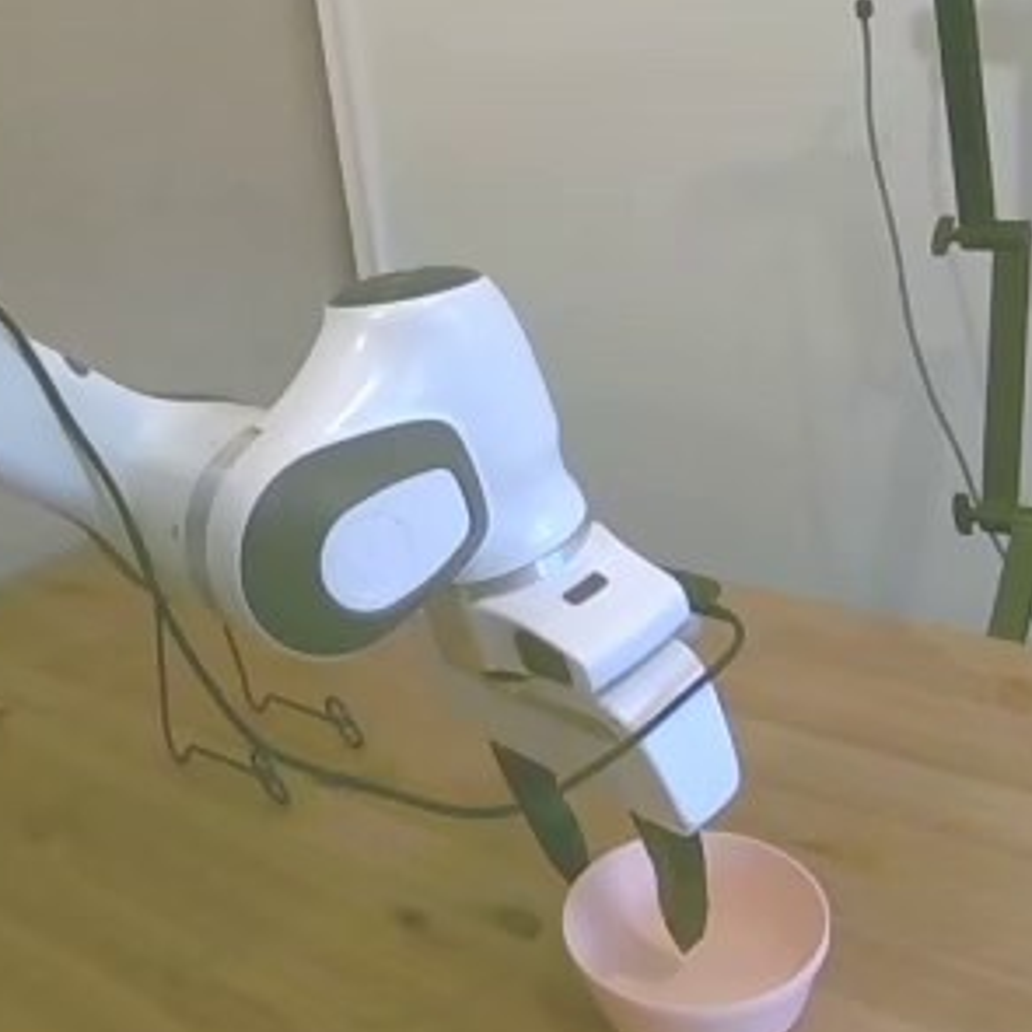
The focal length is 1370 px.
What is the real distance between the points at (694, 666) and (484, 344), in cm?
16.3
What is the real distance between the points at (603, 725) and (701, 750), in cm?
4.7
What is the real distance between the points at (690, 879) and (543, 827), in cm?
9.9
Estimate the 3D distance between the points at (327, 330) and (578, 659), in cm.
17.1
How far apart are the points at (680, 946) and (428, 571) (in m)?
0.252
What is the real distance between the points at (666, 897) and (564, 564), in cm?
17.3
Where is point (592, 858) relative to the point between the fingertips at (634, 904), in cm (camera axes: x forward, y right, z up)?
3.6, -1.8, 0.9
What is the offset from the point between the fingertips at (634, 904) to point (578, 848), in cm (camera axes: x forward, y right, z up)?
3.0, -2.6, 1.7
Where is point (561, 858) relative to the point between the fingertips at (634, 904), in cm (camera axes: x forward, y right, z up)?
2.3, -3.5, 1.4
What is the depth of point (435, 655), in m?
0.709
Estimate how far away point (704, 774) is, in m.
0.575
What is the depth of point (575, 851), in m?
0.722
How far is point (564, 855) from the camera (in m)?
0.718
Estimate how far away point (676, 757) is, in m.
0.568
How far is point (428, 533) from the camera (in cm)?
54.1
